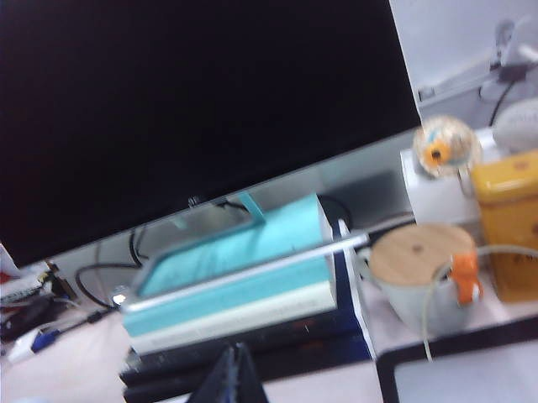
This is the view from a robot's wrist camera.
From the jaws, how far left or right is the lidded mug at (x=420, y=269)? 14.5 cm right, more or less.
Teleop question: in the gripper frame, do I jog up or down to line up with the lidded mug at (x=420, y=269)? It's down in the gripper's frame.
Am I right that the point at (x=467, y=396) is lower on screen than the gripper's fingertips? Yes.
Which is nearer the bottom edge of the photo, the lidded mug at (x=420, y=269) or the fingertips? The fingertips are closer to the bottom edge than the lidded mug at (x=420, y=269).
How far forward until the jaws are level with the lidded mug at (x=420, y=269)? 21.9 cm forward.
